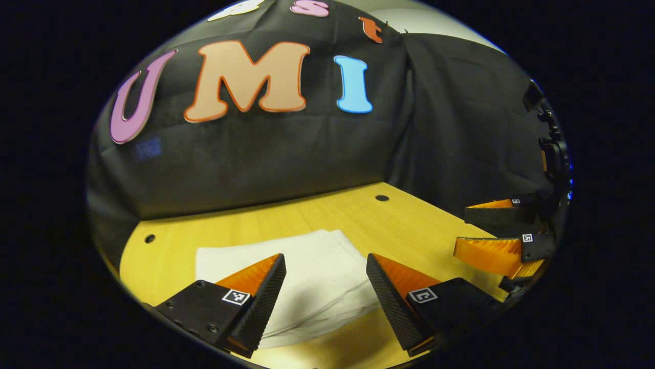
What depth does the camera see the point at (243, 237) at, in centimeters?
It's 36.0 cm away.
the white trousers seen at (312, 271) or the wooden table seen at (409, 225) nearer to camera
The white trousers is nearer.
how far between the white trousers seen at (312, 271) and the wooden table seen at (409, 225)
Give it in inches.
~12.2 in
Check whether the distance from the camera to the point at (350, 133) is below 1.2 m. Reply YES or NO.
YES
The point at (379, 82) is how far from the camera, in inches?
Somewhere near 18.4 in.
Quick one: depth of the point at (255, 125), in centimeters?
I'd estimate 35.1 cm.
